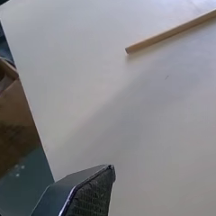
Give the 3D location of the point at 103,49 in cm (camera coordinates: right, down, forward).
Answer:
(-0.3, -6.9, 44.5)

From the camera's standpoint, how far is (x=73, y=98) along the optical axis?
1.334ft

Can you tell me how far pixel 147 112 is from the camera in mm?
333

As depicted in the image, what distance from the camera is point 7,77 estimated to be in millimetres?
1481

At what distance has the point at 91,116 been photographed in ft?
1.212

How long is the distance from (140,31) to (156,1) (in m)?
0.059

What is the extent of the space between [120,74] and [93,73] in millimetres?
39

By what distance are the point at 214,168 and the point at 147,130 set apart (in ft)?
0.269

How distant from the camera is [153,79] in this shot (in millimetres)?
363

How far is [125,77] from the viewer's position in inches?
15.28

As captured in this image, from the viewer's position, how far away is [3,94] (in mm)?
1203

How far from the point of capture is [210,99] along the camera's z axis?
11.96 inches

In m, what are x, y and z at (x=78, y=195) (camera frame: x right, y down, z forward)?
(-0.006, 0.018, 0.075)

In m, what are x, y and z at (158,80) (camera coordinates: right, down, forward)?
(0.051, -0.027, 0.357)

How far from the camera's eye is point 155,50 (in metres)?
0.395

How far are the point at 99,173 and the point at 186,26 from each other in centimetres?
33.1
